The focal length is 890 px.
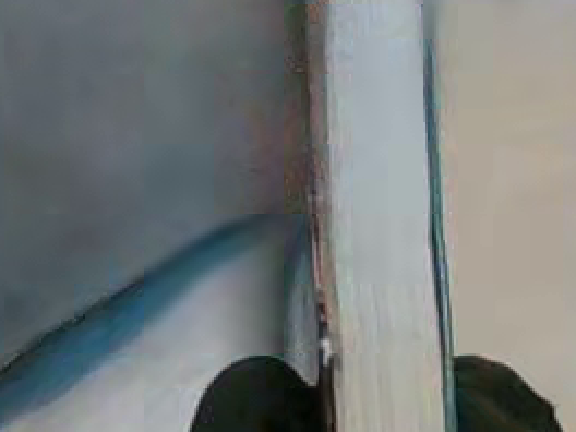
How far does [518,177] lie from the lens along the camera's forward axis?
1.508ft

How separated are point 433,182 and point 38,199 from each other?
0.30 metres

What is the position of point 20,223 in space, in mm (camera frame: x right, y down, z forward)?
(-105, 4, 347)

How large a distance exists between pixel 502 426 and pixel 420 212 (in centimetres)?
1.9

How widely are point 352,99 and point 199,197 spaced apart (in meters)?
0.34

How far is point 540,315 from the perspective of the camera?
363 mm

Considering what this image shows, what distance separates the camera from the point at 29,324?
0.35 m

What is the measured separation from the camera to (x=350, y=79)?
78 millimetres

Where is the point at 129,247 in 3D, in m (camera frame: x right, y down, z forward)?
(-0.069, 0.015, 0.385)

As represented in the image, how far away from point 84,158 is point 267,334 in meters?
0.11

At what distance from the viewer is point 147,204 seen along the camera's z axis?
1.276 ft

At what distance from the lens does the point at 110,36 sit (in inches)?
15.30

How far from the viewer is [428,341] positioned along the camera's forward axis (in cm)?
6.9

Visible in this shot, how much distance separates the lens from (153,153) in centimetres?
39.1

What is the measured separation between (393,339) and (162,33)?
35.4 cm

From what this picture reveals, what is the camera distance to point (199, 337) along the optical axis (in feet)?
1.24

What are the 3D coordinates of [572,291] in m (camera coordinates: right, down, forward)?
(0.121, 0.033, 0.373)

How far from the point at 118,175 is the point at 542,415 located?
0.32 m
